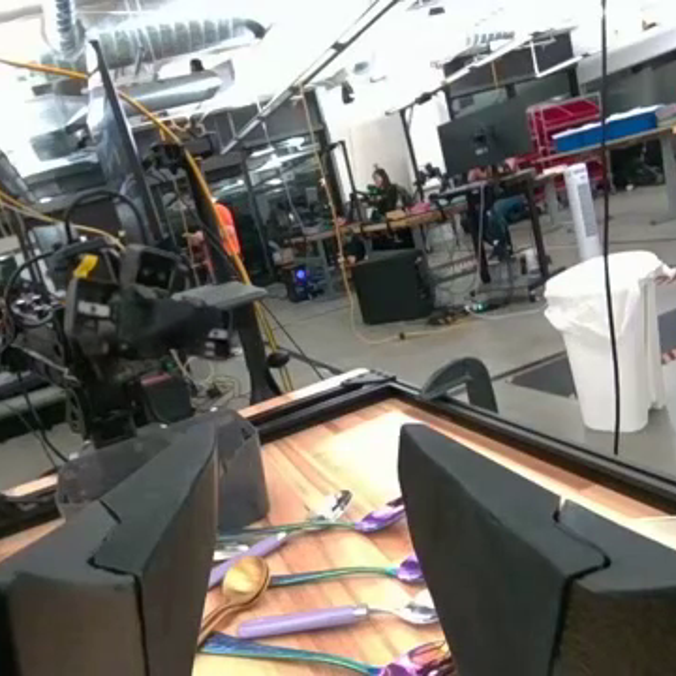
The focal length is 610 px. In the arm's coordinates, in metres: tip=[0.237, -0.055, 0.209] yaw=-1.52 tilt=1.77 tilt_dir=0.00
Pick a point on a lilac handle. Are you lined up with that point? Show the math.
Lilac handle: at (342, 616)
Where the gripper would land if lowered vertically: below the picture
Error right in the picture: about -0.010 m
Error up in the picture: about 0.274 m
Picture right, in the arm's axes = (cos(yaw), sin(yaw)) = (cos(-1.52), sin(-1.52)) = (0.051, -0.999)
Picture up, in the arm's axes = (-sin(yaw), cos(yaw)) = (0.999, 0.051)
Move = error right * picture right + error up * picture up = -0.010 * (0.051, -0.999) + 0.274 * (0.999, 0.051) = (0.273, 0.024) m
New position = tip + move = (0.237, -0.055) + (0.273, 0.024) = (0.510, -0.031) m
Distance to move = sqrt(0.273^2 + 0.024^2) = 0.274 m
Lined up (within 0.02 m)? 0.274 >= 0.02, so no
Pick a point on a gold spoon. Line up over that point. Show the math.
Gold spoon: at (246, 583)
Where the gripper would land if lowered vertically: below the picture
Error right in the picture: about -0.079 m
Error up in the picture: about 0.341 m
Picture right, in the arm's axes = (cos(yaw), sin(yaw)) = (cos(-1.52), sin(-1.52)) = (0.051, -0.999)
Picture up, in the arm's axes = (-sin(yaw), cos(yaw)) = (0.999, 0.051)
Move = error right * picture right + error up * picture up = -0.079 * (0.051, -0.999) + 0.341 * (0.999, 0.051) = (0.337, 0.096) m
New position = tip + move = (0.237, -0.055) + (0.337, 0.096) = (0.574, 0.041) m
Distance to move = sqrt(0.337^2 + 0.096^2) = 0.350 m
Already lined up (within 0.02 m)? 0.350 >= 0.02, so no
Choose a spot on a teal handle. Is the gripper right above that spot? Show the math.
Teal handle: at (230, 646)
Where the gripper would land if lowered vertically: below the picture
Error right in the picture: about -0.091 m
Error up in the picture: about 0.278 m
Picture right, in the arm's axes = (cos(yaw), sin(yaw)) = (cos(-1.52), sin(-1.52)) = (0.051, -0.999)
Picture up, in the arm's axes = (-sin(yaw), cos(yaw)) = (0.999, 0.051)
Move = error right * picture right + error up * picture up = -0.091 * (0.051, -0.999) + 0.278 * (0.999, 0.051) = (0.273, 0.105) m
New position = tip + move = (0.237, -0.055) + (0.273, 0.105) = (0.510, 0.050) m
Distance to move = sqrt(0.273^2 + 0.105^2) = 0.292 m
Lined up (within 0.02 m)? 0.292 >= 0.02, so no
